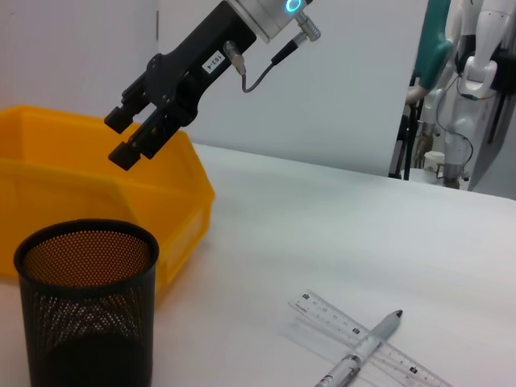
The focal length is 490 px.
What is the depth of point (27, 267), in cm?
30.1
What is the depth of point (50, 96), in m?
0.571
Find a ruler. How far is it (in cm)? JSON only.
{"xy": [400, 368], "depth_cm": 37.9}
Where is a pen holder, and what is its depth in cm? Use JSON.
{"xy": [86, 270], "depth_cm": 34.5}
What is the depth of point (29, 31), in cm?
50.7
